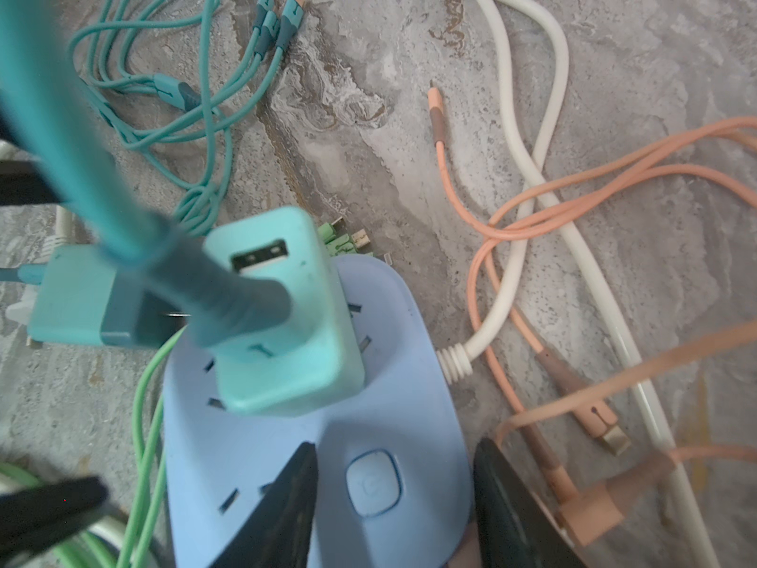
### what sideways move puts the gripper in line with the lighter teal plug at (x=300, y=371) (cm)? Number only. Use signs: + is right.
-1.7

### Looking at this photo, what's the depth of the lighter teal plug at (x=300, y=371) (cm)? Number only.
6.3

